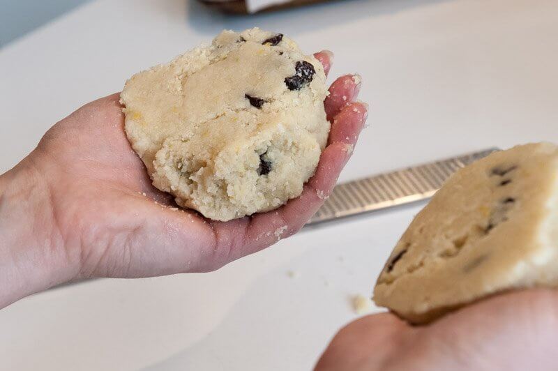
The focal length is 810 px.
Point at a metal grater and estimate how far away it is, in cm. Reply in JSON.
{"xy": [391, 188], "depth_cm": 45.2}
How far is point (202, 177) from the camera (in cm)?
35.2
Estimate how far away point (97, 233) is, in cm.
34.4
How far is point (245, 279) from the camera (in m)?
0.42
